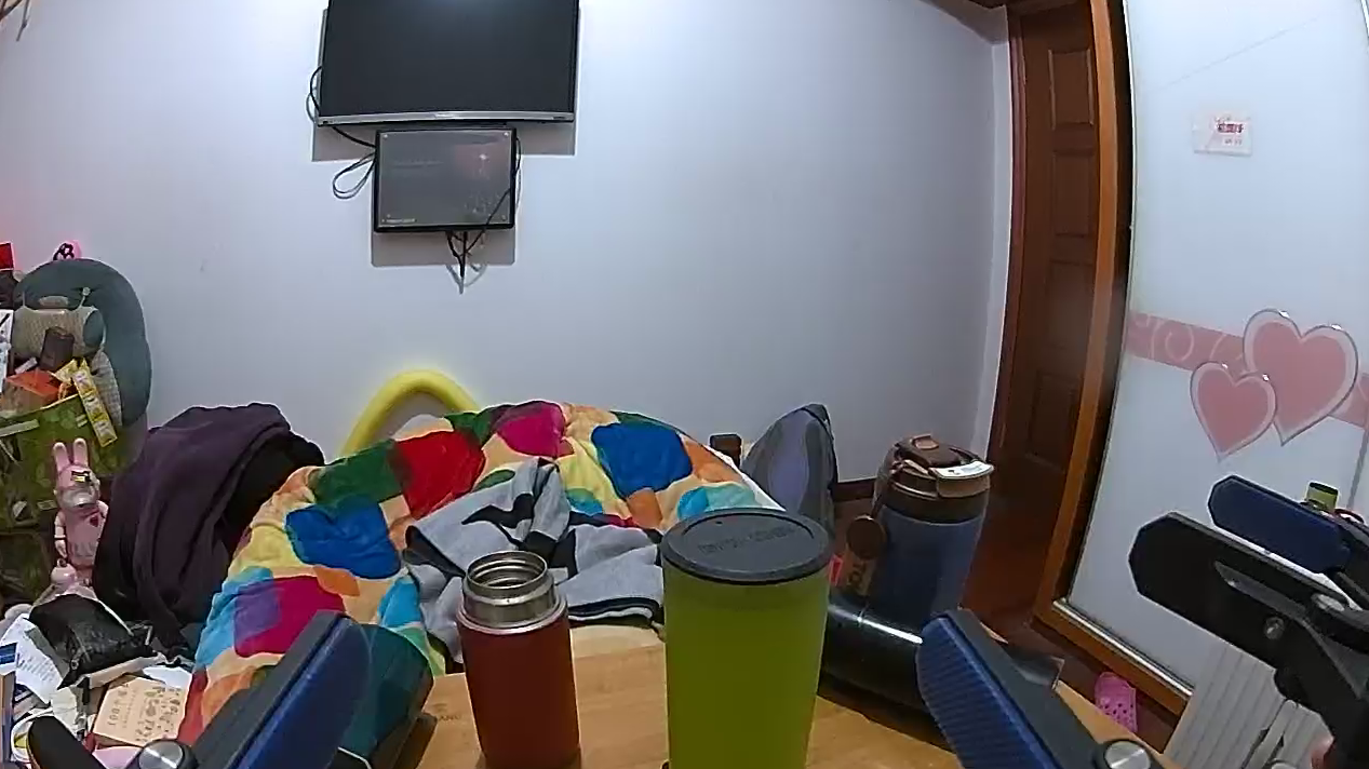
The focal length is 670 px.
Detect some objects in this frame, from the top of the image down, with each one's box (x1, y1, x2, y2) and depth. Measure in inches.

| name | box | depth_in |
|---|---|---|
| small black monitor | [371, 125, 519, 232] | 66.0 |
| colorful patchwork blanket | [185, 402, 760, 738] | 32.9 |
| purple jacket | [93, 404, 323, 650] | 29.8 |
| black cylindrical object | [822, 593, 925, 713] | 15.5 |

